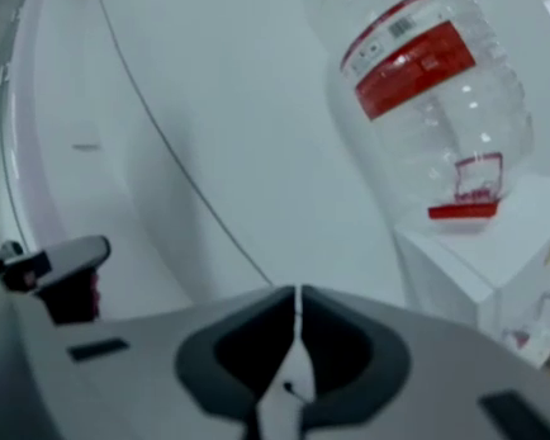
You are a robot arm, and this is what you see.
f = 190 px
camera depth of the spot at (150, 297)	470 mm
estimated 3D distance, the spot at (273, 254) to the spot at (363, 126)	360 mm
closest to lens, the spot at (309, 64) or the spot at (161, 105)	the spot at (309, 64)
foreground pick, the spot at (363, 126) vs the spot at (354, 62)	the spot at (354, 62)
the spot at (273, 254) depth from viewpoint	466 mm
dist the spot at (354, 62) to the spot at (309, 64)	196 mm
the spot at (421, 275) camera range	329 mm
